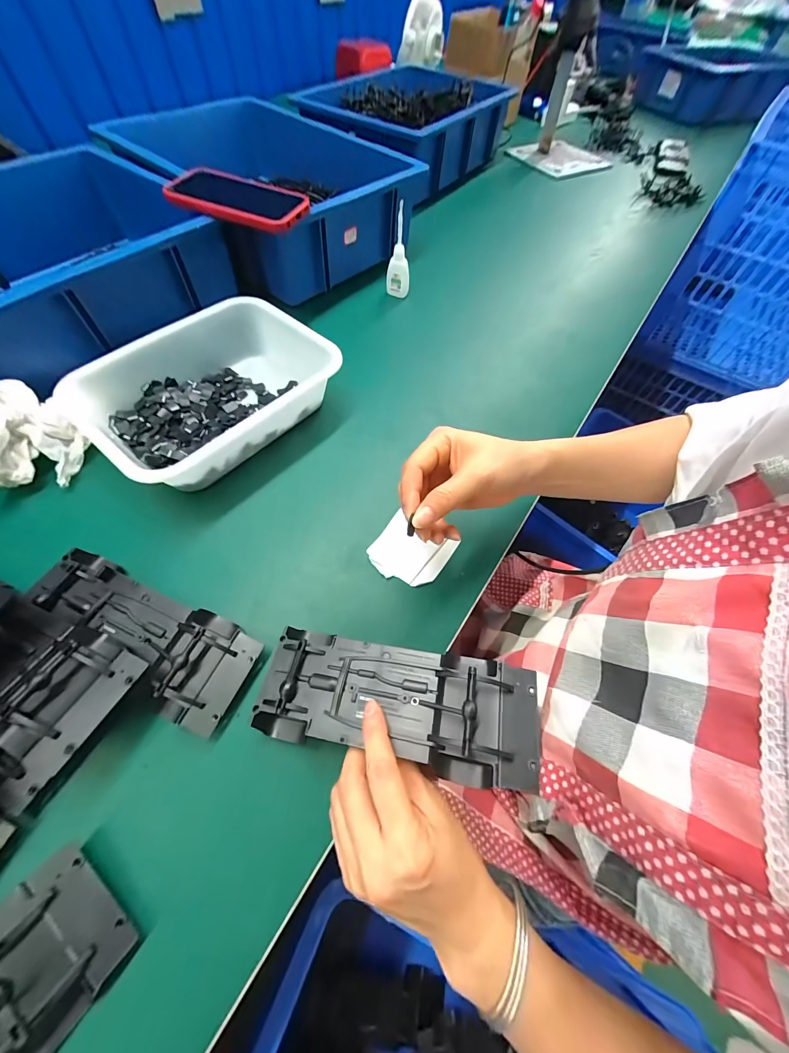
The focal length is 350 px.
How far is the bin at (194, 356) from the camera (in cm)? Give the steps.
Edges: (99, 451), (325, 337)
Physical size ≈ 28.3 cm
Apparent size = √((325 - 99)² + (451 - 337)²) = 253 px
Depth = focal length · physical size / apparent size = 350 · 28.3 / 253 = 39.2 cm
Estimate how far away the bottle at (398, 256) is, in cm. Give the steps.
Edges: (401, 199), (401, 299)
Physical size ≈ 15.0 cm
Apparent size = 299 - 199 = 100 px
Depth = focal length · physical size / apparent size = 350 · 15.0 / 100 = 52.5 cm
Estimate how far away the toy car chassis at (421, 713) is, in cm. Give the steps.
Edges: (260, 689), (541, 736)
Physical size ≈ 20.1 cm
Apparent size = √((541 - 260)² + (736 - 689)²) = 285 px
Depth = focal length · physical size / apparent size = 350 · 20.1 / 285 = 24.7 cm
